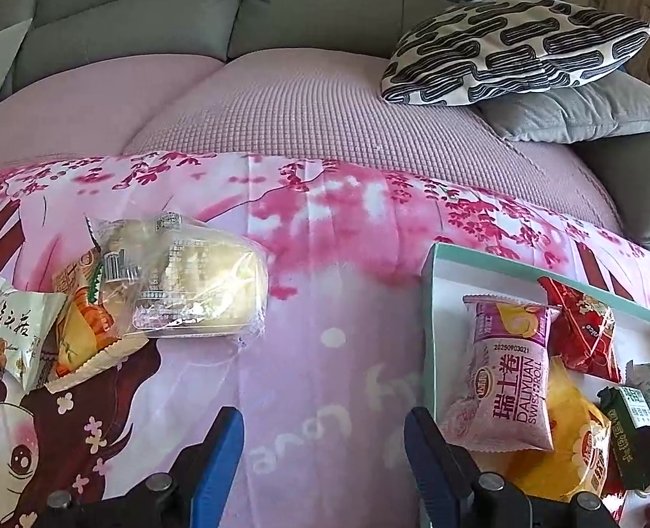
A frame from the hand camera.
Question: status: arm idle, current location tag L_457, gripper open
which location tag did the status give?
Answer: L_457

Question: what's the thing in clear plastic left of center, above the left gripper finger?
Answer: It's a pale, bread-like snack in a clear plastic wrapper.

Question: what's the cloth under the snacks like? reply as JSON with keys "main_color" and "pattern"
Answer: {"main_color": "pink", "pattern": "floral with a cartoon character"}

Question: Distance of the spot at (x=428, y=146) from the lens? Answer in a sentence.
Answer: Its depth is about 0.390 metres.

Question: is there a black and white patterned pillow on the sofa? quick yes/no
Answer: yes, there is

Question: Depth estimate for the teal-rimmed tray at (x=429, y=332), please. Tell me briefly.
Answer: 0.184 metres, roughly.

